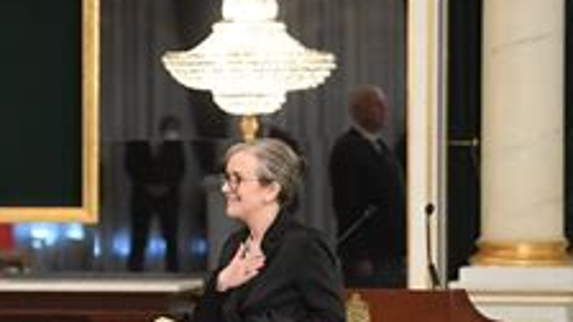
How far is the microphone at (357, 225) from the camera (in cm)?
1157.0
